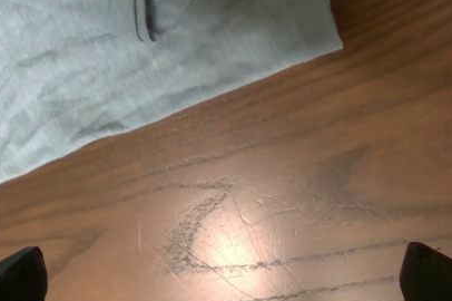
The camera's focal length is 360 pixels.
(1) how far forward must the claw go to be level with the garment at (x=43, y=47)
I need it in inches. A rough figure will do. Just the number.
Solution: 5
(2) In the gripper's camera frame: up or down to point at the garment?
Solution: up
(3) left/right distance from the fingertips to the garment
I need it in inches. A rough figure will do.
Solution: 4 left
